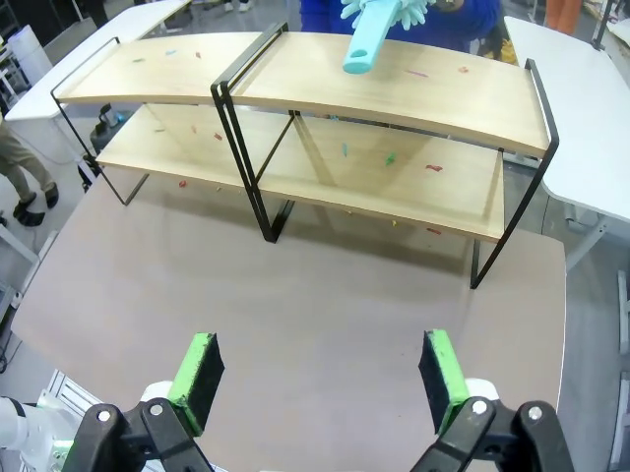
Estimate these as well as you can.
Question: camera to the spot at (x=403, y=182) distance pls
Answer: 54.8 centimeters

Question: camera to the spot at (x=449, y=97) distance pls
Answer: 38.2 centimeters

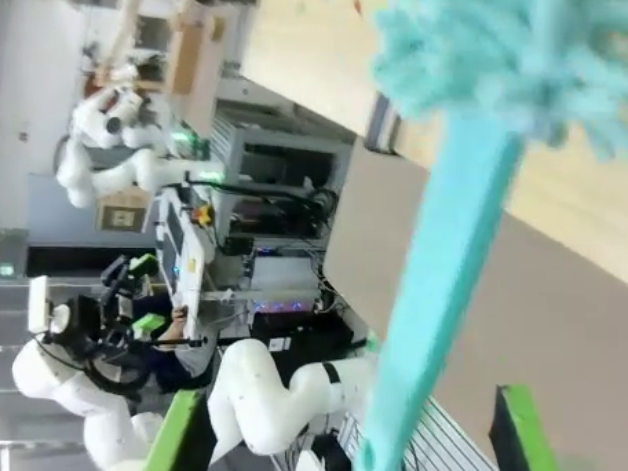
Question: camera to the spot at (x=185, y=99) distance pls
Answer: 240.0 centimeters

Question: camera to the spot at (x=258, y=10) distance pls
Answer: 68.4 centimeters

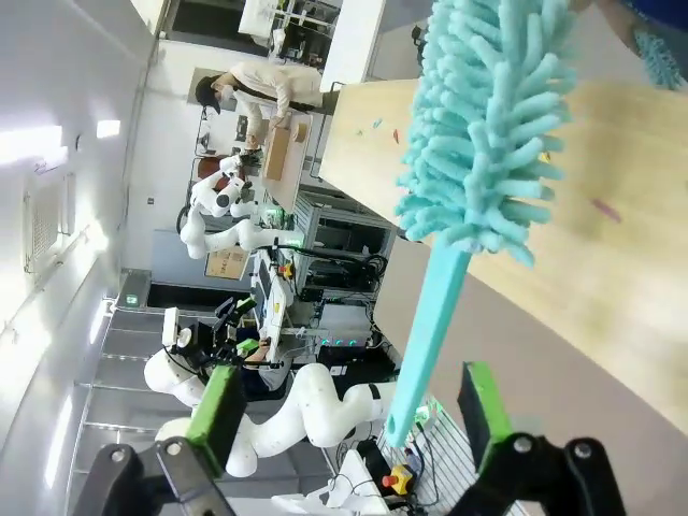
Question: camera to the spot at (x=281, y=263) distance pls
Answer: 266.3 centimeters

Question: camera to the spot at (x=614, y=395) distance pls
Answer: 48.5 centimeters

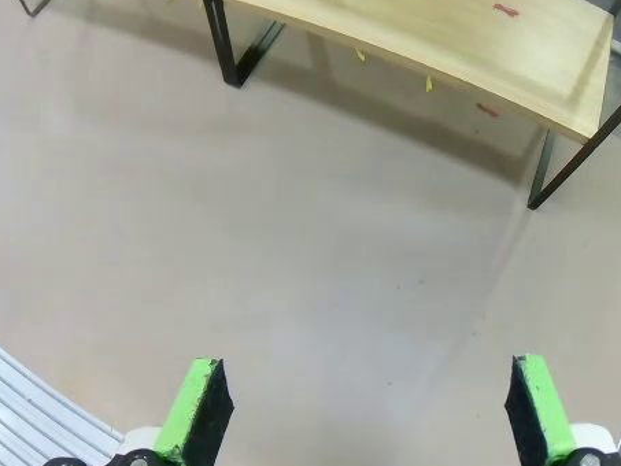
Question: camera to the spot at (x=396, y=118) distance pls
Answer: 54.9 centimeters

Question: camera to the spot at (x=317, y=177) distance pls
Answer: 53.6 centimeters

